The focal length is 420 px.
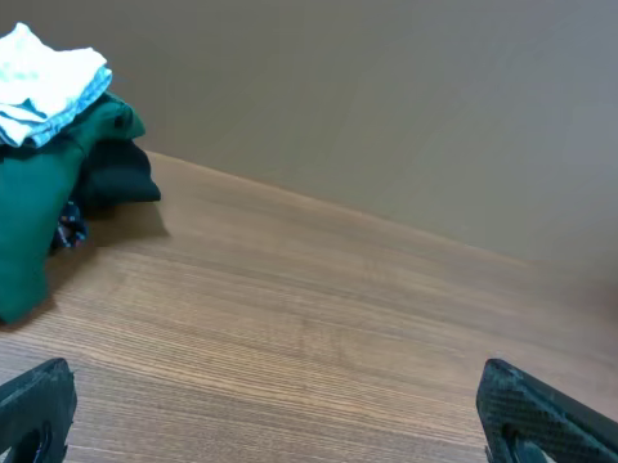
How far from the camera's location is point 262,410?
0.289 m

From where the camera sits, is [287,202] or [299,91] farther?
[287,202]

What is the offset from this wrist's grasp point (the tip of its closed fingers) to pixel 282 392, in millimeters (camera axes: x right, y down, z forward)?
(-13, 86, 213)

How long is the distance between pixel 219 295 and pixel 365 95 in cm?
33.6

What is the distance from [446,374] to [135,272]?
0.298m

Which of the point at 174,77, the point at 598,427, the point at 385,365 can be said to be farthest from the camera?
the point at 174,77

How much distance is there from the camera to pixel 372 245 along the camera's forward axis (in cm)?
56.4

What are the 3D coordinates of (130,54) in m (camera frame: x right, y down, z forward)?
(-0.229, -0.228, 0.520)

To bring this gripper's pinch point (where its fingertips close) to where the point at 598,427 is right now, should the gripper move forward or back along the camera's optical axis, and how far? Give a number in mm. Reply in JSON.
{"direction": "back", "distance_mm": 28}

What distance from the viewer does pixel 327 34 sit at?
51.8cm

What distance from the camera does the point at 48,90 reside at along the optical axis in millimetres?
318

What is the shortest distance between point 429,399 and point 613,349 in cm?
34.2

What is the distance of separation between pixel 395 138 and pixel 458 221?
174mm

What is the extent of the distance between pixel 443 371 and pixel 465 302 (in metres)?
0.146

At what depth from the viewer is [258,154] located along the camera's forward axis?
1.943 ft

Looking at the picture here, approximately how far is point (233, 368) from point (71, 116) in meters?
0.244

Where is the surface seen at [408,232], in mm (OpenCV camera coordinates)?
(149, 1, 641)

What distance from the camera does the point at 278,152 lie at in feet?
1.943

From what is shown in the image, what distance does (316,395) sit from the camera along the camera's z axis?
317mm

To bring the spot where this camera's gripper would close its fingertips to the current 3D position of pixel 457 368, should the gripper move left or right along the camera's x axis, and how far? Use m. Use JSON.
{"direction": "right", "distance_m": 0.149}

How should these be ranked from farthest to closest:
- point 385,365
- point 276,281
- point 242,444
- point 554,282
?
point 554,282 → point 276,281 → point 385,365 → point 242,444

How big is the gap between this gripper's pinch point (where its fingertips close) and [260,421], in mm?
211

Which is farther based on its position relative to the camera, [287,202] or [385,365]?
[287,202]

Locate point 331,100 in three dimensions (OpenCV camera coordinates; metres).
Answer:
(0.029, -0.174, 0.559)

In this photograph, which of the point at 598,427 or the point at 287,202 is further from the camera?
the point at 287,202

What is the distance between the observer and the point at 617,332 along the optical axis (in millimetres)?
598

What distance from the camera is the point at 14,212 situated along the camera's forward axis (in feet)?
0.917
